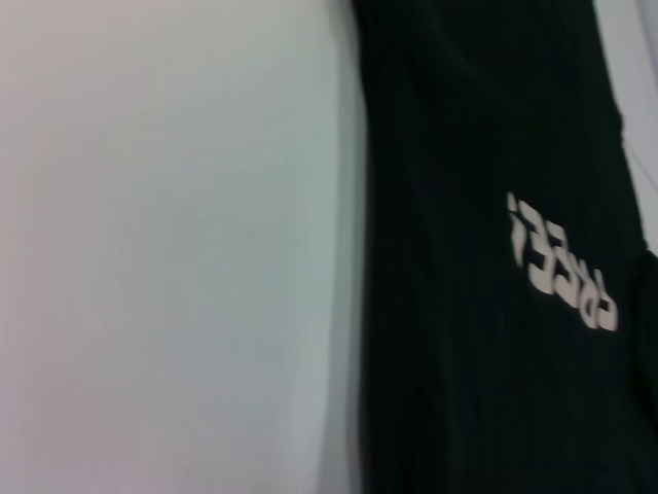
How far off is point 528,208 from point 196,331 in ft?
0.904

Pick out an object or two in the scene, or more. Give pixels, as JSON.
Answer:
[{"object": "shirt", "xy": [463, 391]}]

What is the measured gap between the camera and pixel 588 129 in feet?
1.822

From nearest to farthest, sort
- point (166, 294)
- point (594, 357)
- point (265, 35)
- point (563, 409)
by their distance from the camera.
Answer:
point (166, 294) → point (265, 35) → point (563, 409) → point (594, 357)

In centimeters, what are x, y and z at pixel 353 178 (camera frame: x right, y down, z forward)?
(1.2, -2.7, 23.2)

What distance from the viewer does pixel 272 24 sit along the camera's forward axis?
0.213m

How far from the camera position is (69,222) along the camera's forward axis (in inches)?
5.34

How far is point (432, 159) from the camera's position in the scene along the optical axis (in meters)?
0.277

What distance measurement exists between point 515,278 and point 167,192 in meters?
0.222

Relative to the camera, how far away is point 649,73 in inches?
40.86

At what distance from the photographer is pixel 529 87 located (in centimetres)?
44.1

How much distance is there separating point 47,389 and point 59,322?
0.044 feet

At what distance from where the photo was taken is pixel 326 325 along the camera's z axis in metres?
0.198

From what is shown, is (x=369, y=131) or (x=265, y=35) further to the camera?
(x=369, y=131)

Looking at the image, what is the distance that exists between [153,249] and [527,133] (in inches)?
12.71

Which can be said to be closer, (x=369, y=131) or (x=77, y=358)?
(x=77, y=358)

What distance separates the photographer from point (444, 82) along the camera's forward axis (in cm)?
30.1

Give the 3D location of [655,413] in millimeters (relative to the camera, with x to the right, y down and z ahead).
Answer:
(248, 120, 471)
